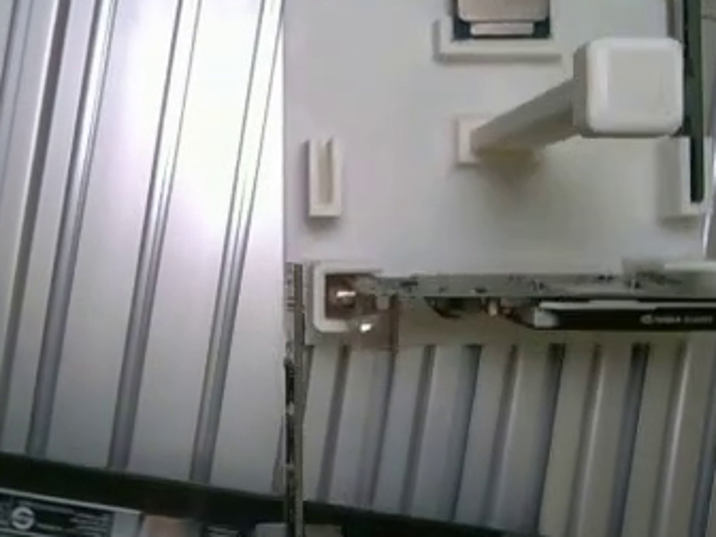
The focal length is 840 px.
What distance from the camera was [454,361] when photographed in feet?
1.355

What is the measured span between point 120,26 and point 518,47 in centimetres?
18.7

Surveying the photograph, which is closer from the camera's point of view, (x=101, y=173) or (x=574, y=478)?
(x=101, y=173)

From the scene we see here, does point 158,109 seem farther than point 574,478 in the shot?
No

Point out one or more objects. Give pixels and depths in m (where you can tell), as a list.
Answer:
- ridged counter [50,186]: 0.380 m
- white holder [388,101]: 0.396 m
- ram [695,58]

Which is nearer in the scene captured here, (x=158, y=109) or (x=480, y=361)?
(x=158, y=109)

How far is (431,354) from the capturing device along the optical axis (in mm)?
411

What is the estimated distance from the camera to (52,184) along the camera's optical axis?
1.248 feet

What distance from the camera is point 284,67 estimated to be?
15.34 inches

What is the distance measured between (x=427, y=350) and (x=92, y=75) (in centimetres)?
20.7

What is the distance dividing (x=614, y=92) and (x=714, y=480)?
0.817ft

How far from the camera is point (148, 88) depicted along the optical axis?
0.389 meters

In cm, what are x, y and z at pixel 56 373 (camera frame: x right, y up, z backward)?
(-14.1, -5.0, -38.1)

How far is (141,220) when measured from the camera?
38.8 centimetres

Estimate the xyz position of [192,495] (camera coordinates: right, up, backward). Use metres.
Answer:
(-0.076, -0.104, -0.381)

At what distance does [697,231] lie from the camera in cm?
41.1

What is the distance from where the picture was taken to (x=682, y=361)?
1.406 feet

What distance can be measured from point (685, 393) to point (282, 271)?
20.2cm
